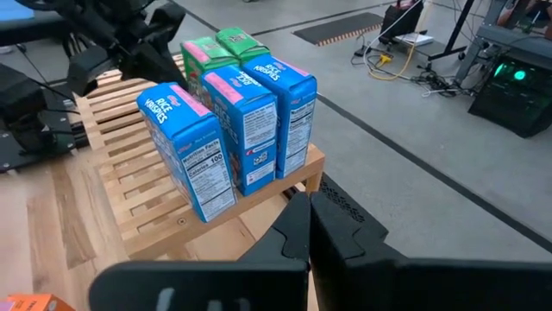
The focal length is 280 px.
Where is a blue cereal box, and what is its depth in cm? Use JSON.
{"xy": [183, 123], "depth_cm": 21.2}
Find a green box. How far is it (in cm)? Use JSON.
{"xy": [238, 42], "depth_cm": 32.5}
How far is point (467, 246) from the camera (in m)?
1.41
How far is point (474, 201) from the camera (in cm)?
162.3
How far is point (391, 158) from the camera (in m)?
1.87
